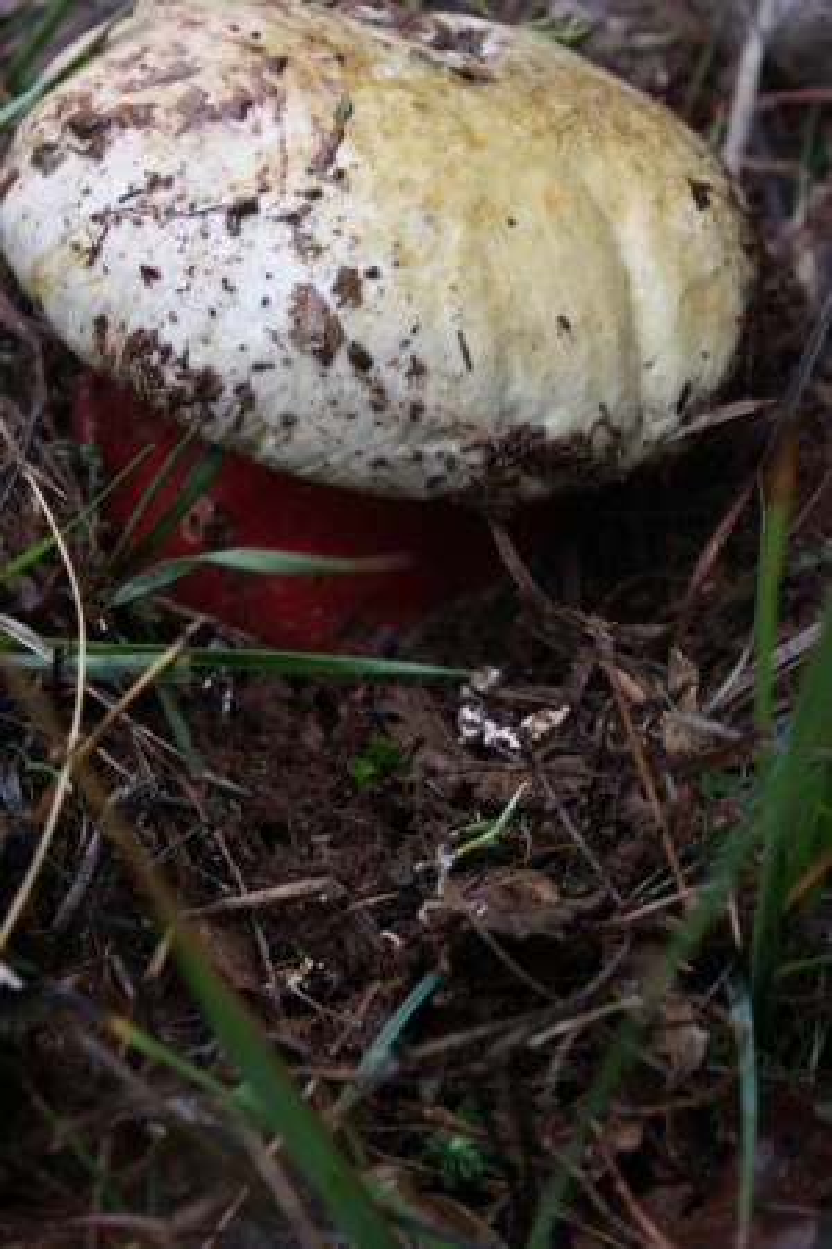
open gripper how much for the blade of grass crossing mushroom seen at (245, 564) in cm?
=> approximately 0.3 cm
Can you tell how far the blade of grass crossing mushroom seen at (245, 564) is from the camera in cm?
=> approximately 34.5 cm
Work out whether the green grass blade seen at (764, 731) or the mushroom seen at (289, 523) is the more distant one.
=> the mushroom
